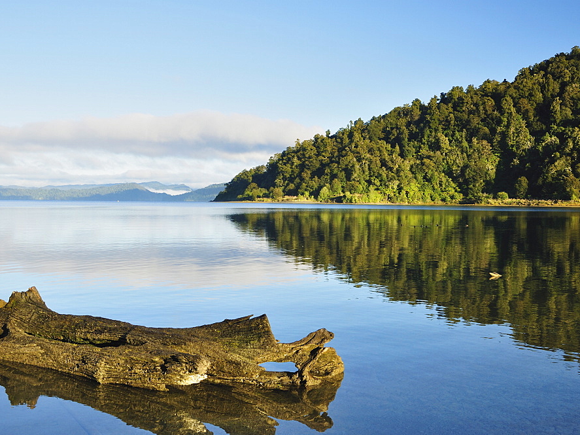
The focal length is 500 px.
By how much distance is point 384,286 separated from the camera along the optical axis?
22471 mm

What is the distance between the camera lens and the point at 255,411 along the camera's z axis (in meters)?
9.14

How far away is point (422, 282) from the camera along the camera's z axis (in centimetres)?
2327

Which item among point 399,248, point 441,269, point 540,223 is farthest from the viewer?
point 540,223

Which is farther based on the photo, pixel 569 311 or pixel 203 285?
pixel 203 285

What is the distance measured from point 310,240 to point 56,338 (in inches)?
1366

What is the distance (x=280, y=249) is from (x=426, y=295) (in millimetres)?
18974

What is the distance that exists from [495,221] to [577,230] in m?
20.4

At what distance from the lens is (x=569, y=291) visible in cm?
2126

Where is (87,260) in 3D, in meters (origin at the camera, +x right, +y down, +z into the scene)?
(-12.50, 2.63, 31.15)

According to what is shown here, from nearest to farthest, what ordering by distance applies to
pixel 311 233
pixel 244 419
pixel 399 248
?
pixel 244 419 → pixel 399 248 → pixel 311 233

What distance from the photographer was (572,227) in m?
61.4

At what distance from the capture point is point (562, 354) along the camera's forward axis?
497 inches

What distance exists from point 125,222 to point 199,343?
228ft

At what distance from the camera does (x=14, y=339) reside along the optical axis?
11.9 m

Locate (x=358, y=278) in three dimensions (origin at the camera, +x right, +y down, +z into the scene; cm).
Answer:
(332, 301, 2466)

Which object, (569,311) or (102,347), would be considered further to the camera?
(569,311)

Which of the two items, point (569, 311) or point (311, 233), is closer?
point (569, 311)

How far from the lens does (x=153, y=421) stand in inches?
345

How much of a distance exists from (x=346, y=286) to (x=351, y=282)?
37.2 inches

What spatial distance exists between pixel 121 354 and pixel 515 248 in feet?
112

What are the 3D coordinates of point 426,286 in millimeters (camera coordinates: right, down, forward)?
(6023, 3059, 22253)

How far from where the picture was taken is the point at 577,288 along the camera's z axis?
22038mm
